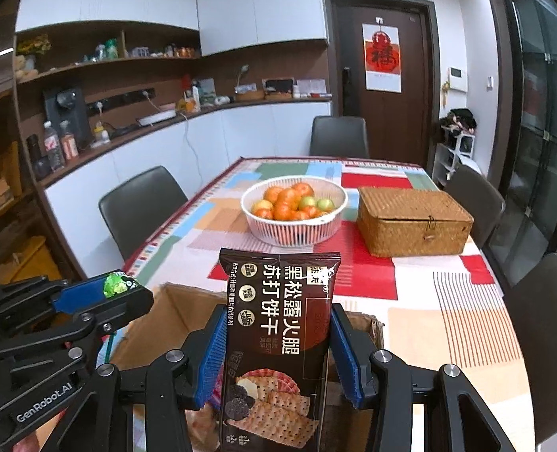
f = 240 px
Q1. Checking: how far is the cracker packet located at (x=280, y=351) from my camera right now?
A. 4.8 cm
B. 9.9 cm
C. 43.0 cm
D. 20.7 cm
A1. B

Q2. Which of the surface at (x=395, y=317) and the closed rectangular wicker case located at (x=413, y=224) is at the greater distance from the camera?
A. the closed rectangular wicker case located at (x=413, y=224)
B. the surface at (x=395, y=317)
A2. A

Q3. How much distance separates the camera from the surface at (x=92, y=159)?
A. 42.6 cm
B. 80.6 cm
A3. B

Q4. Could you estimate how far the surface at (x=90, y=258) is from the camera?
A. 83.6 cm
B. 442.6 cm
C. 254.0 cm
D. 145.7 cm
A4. A

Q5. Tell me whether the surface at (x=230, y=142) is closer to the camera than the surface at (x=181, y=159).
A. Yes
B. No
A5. B

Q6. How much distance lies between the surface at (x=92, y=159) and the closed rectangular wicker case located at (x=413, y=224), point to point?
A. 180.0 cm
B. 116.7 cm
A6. B

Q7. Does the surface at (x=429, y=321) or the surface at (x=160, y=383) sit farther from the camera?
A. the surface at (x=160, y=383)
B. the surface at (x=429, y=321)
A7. B

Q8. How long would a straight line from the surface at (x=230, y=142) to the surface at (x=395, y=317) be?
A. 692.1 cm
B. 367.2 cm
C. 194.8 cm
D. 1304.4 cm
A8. C

